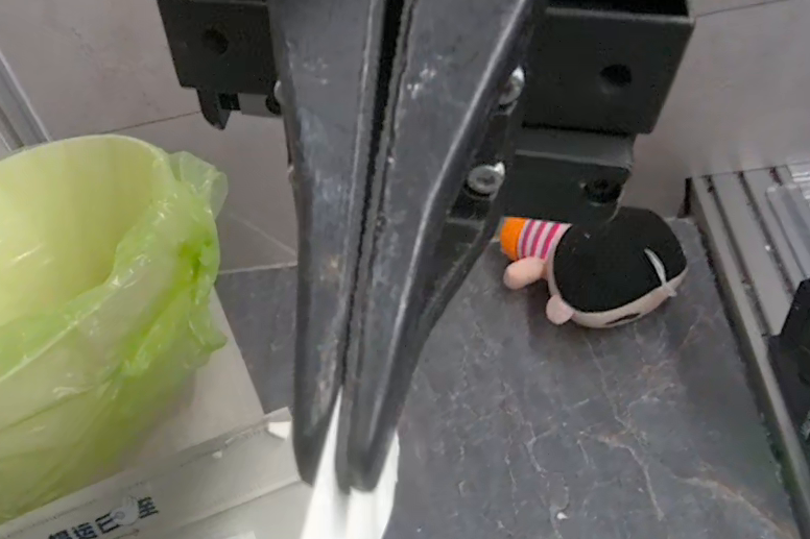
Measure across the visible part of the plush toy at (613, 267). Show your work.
True size ≈ 15.9 cm
Edges: (504, 277), (684, 261)
Apparent size = √((684 − 504)² + (277 − 261)²) = 181 px
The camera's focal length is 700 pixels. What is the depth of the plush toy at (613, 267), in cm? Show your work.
Depth = focal length × true size / apparent size = 700 × 15.9 / 181 = 61.5 cm
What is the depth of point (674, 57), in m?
0.134
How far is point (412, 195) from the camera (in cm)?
10.2
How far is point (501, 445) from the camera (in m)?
0.586
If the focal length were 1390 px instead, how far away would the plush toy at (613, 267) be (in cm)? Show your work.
Depth = focal length × true size / apparent size = 1390 × 15.9 / 181 = 122.1 cm
